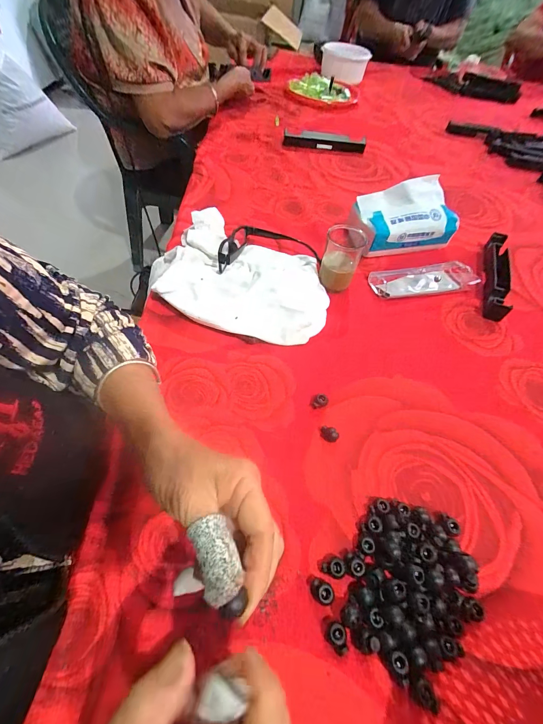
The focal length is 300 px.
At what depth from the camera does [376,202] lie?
46.7 cm

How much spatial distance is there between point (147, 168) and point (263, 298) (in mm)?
708

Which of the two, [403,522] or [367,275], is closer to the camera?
[403,522]

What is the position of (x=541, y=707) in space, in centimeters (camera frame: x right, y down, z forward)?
(19.0, 24.2, 21.1)

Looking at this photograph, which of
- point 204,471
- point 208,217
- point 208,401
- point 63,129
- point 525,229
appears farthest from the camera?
point 63,129

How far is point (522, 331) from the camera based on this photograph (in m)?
0.422

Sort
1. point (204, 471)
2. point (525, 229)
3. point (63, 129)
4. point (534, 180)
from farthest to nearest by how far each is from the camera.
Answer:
point (63, 129) > point (534, 180) > point (525, 229) > point (204, 471)

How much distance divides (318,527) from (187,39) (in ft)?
3.451

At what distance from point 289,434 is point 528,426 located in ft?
0.889

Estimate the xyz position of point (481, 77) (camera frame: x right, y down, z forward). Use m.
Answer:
(0.689, -0.934, 0.989)

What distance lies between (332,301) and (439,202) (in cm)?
24.7

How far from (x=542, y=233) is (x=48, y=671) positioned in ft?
2.832

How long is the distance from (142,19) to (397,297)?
71.8 centimetres

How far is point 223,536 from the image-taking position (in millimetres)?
179

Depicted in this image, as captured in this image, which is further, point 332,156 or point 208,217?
point 332,156

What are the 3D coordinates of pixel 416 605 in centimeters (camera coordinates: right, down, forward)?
(11.0, 18.5, 22.9)

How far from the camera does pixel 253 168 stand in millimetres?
647

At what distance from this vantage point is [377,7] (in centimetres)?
109.8

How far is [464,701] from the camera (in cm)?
21.2

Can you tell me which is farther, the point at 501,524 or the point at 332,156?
the point at 332,156

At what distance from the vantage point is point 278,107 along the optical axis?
0.849 meters

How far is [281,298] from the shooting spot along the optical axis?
1.283ft

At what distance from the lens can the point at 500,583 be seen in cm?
25.6
